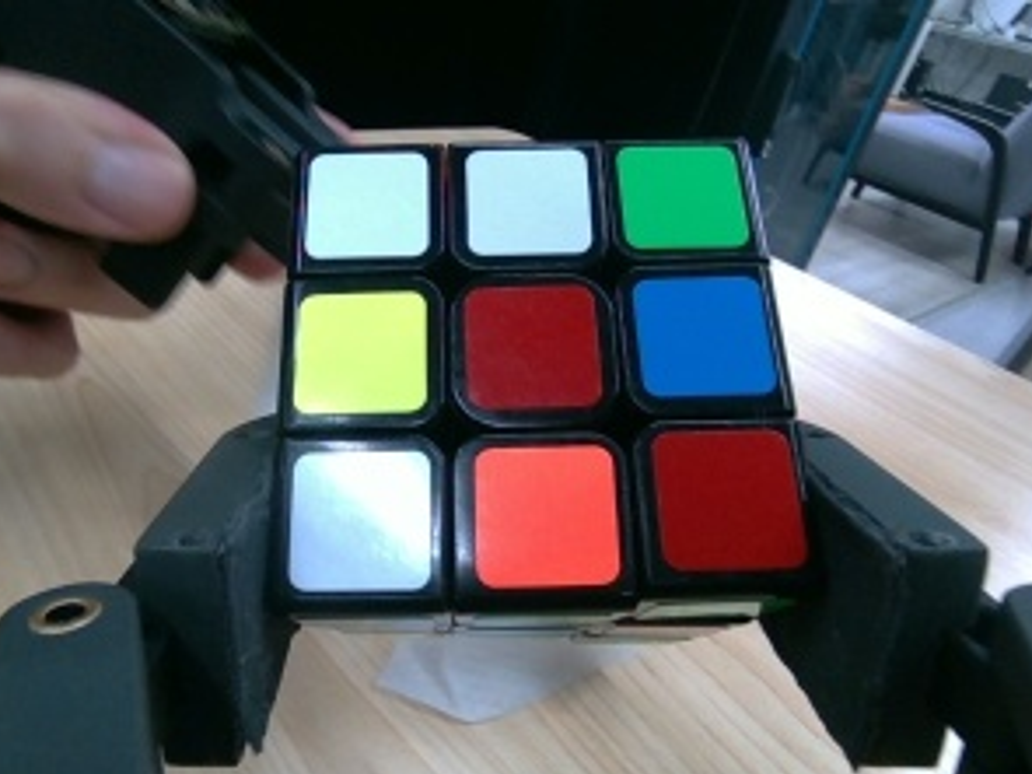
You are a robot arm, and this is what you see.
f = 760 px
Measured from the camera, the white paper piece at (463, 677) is 0.208 m away.
